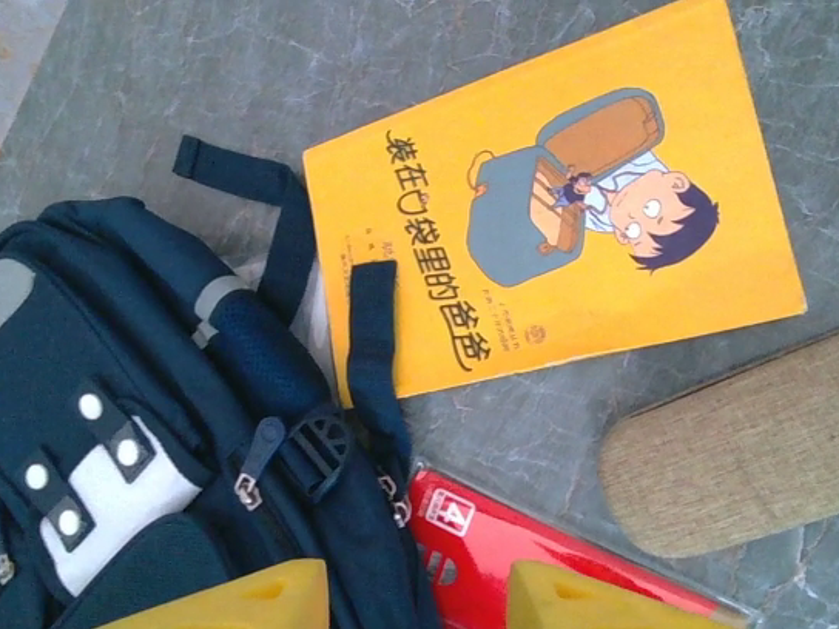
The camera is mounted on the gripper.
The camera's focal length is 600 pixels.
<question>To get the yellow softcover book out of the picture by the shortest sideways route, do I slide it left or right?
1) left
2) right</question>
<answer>2</answer>
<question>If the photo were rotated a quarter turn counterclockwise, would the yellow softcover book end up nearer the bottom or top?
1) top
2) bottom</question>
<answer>1</answer>
